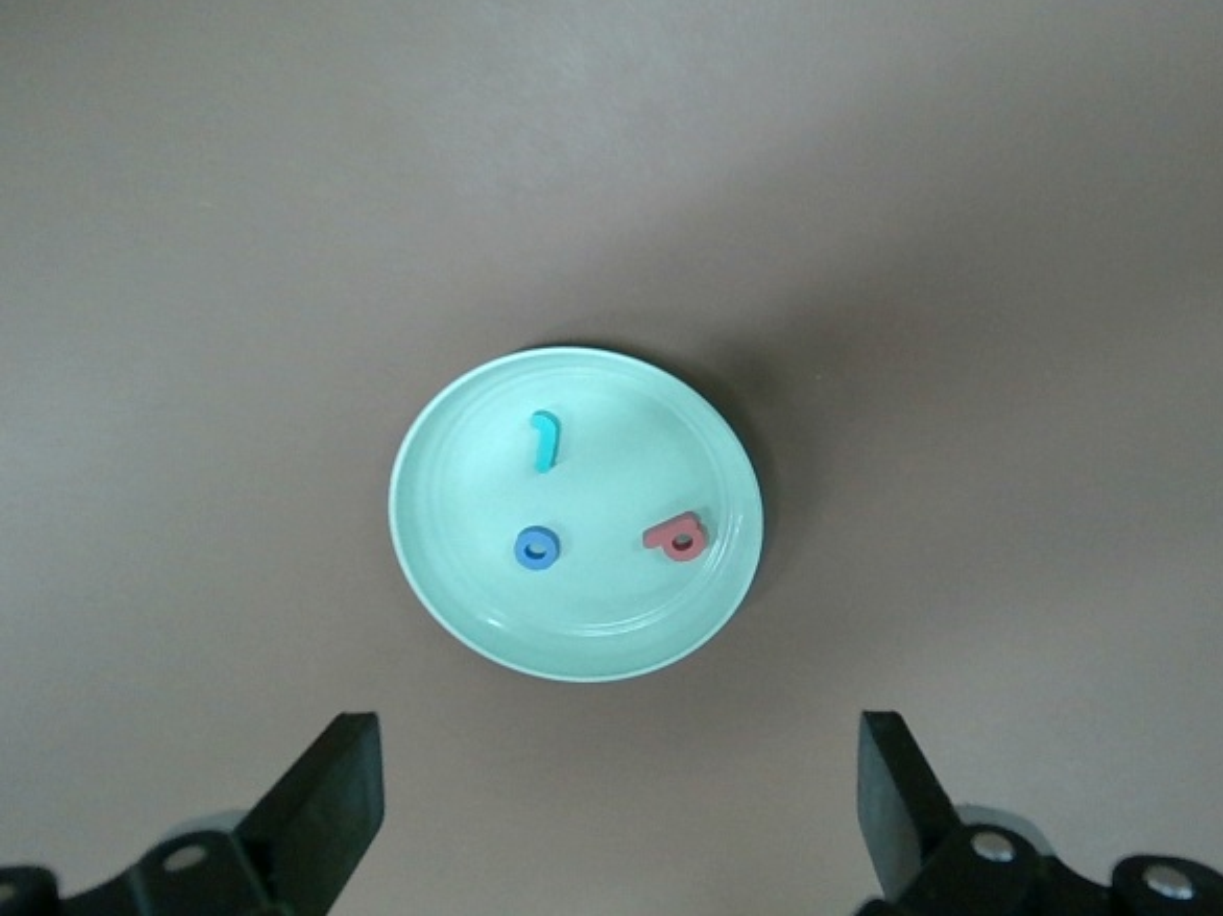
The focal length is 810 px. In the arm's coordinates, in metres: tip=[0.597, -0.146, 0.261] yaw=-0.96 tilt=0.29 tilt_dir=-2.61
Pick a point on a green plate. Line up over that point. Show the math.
Green plate: pixel (629, 428)
Where the gripper would land: (665, 348)
Gap right in the image ~ -0.020 m
Gap up in the image ~ -0.040 m
Image right, in the arm's axes = (cos(yaw), sin(yaw)) = (cos(-0.96), sin(-0.96)) = (0.574, -0.819)
Image up, in the arm's axes = (-sin(yaw), cos(yaw)) = (0.819, 0.574)
Move = gap right * image right + gap up * image up = -0.020 * (0.574, -0.819) + (-0.040) * (0.819, 0.574) = (-0.044, -0.007) m
New position = tip + move = (0.597, -0.146) + (-0.044, -0.007) = (0.553, -0.153) m
Length of the move = sqrt((-0.044)**2 + (-0.007)**2) = 0.045 m
Lined up before the move (within 0.02 m)? 0.045 >= 0.02, so no
